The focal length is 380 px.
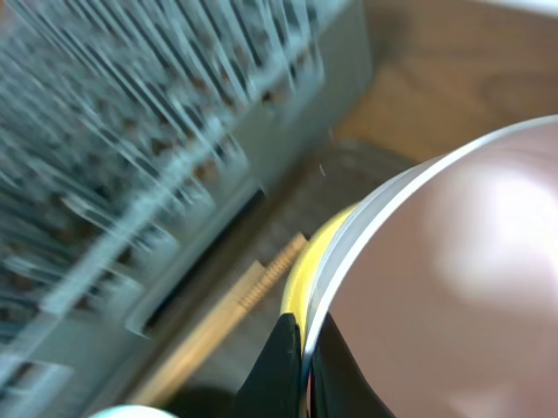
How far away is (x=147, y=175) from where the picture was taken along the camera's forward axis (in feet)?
1.200

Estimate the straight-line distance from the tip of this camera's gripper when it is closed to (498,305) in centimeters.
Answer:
7.8

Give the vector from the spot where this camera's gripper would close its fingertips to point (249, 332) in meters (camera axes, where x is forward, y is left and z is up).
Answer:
(0.196, 0.027, -0.061)

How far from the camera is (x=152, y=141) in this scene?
1.259ft

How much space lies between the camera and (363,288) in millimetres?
119

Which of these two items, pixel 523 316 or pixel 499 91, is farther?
pixel 499 91

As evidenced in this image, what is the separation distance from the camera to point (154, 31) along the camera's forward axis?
0.452 metres

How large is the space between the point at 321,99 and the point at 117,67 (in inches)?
10.41

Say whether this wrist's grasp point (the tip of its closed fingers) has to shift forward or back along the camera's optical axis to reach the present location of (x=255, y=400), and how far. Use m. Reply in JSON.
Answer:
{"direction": "back", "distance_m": 0.034}

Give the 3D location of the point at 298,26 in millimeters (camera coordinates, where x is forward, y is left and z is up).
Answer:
(287, -15, 140)

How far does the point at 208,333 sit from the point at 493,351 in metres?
0.218

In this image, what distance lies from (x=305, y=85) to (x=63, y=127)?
0.967 feet

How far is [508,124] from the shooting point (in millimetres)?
305

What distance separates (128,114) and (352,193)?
10.08 inches

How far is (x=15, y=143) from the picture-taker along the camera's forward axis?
1.442 ft

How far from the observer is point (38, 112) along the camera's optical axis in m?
0.452

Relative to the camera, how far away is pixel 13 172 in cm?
42.1

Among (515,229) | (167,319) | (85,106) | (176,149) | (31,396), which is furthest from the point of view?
(85,106)

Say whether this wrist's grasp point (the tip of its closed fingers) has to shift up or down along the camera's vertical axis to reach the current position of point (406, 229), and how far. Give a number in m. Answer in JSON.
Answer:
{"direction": "up", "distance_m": 0.028}

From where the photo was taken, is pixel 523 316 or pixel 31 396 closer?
pixel 523 316

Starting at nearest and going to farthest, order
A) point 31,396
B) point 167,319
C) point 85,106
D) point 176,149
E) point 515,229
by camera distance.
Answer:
1. point 515,229
2. point 31,396
3. point 167,319
4. point 176,149
5. point 85,106

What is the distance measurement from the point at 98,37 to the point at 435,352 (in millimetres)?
518

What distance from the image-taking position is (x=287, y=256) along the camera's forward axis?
0.306 m

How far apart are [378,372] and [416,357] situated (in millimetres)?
15

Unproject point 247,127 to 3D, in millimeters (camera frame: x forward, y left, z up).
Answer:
(269, 22, 58)

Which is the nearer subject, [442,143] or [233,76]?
[442,143]

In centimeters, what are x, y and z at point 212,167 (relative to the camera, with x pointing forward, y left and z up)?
(26.6, 4.6, 2.9)
